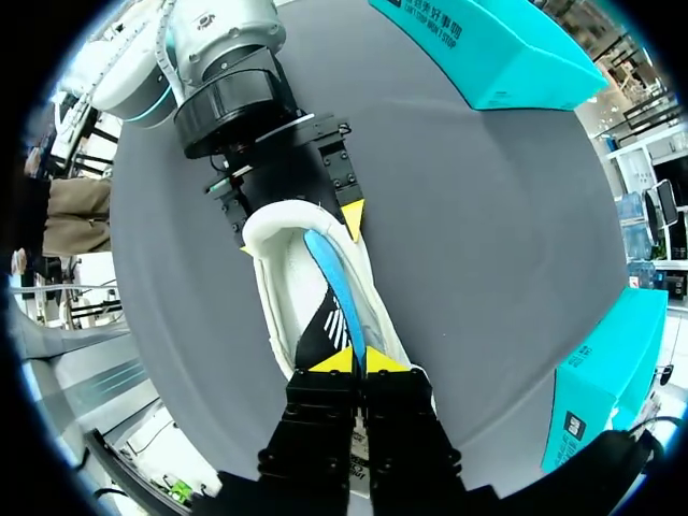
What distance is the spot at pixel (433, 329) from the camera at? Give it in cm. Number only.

22.7

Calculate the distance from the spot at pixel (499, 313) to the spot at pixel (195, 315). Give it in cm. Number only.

37.5

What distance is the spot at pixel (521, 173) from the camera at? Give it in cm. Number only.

22.2

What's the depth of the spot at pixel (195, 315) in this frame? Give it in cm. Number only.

22.8

